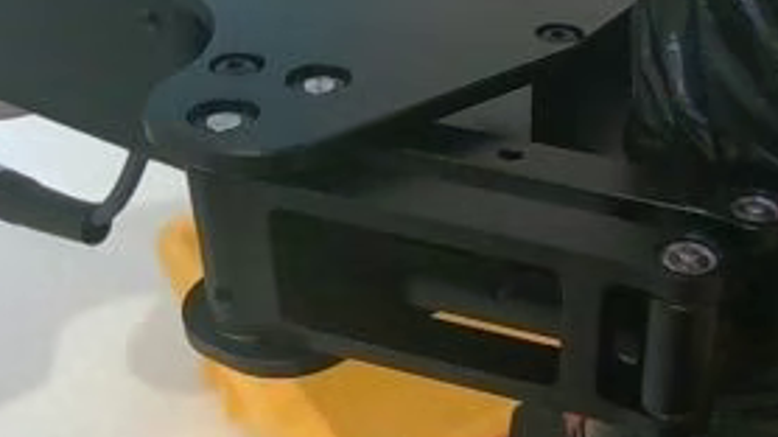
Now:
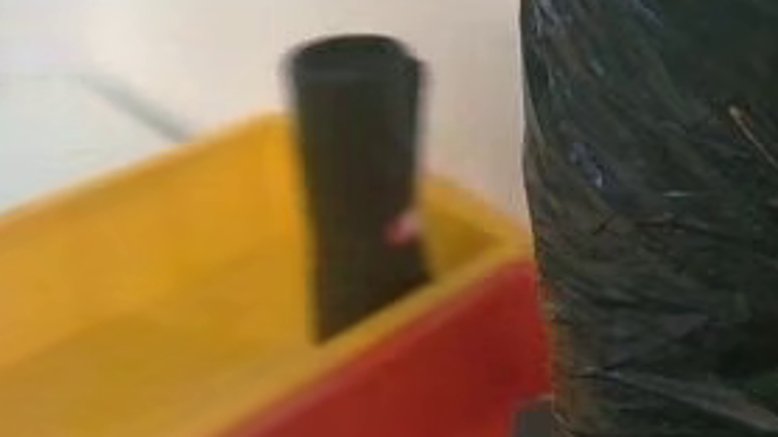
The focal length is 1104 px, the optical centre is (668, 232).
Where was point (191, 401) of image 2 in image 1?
hidden
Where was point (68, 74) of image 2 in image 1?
hidden
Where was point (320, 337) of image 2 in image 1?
hidden
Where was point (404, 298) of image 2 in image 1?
hidden
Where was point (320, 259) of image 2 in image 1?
hidden
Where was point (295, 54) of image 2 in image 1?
hidden
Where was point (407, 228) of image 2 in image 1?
hidden
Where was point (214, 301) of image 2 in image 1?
hidden
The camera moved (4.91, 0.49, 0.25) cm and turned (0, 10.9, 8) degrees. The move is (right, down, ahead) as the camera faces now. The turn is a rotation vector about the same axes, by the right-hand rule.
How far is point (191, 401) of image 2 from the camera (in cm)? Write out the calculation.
In image 1: hidden, so can't triangulate
Depth ≈ 47.6 cm
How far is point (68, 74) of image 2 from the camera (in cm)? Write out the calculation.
In image 1: hidden, so can't triangulate
Depth ≈ 72.8 cm
